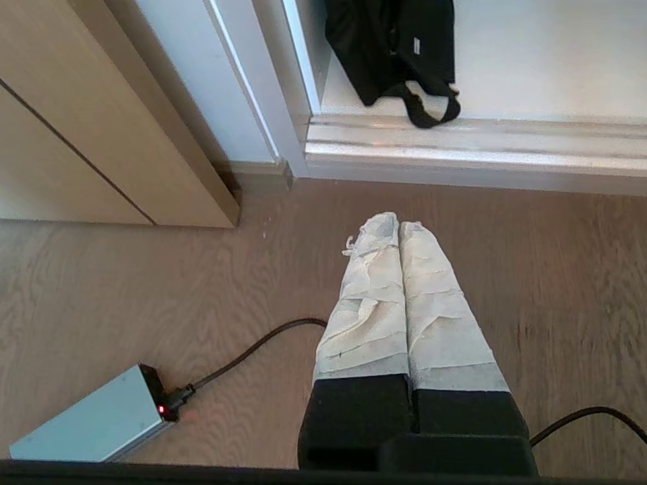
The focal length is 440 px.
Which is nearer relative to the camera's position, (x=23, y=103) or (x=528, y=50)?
(x=23, y=103)

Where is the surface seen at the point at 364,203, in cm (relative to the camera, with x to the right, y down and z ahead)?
(7.9, -7.3, 82.3)

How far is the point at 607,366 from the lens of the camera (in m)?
0.637

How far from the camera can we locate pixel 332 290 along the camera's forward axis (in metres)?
0.756

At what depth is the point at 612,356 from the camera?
25.25 inches

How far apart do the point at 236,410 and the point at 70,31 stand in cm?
55.0

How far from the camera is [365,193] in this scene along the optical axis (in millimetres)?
831

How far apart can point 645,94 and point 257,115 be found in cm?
68.5

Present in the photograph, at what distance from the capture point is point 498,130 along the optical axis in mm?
762

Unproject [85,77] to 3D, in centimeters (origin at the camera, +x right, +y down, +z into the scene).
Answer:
(-26.2, -18.2, 50.2)

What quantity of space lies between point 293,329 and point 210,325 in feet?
0.482

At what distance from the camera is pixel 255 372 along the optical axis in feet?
2.362

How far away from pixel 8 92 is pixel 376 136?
1.760 feet

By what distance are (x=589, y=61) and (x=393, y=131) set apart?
39.7cm

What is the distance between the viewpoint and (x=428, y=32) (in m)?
0.812

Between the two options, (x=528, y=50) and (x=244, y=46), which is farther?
(x=528, y=50)

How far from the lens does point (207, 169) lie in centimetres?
69.8

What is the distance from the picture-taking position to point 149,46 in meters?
0.603

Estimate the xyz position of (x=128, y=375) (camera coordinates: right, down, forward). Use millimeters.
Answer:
(-303, 209, 698)

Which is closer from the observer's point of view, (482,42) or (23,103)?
(23,103)

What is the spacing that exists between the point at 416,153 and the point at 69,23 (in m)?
0.534
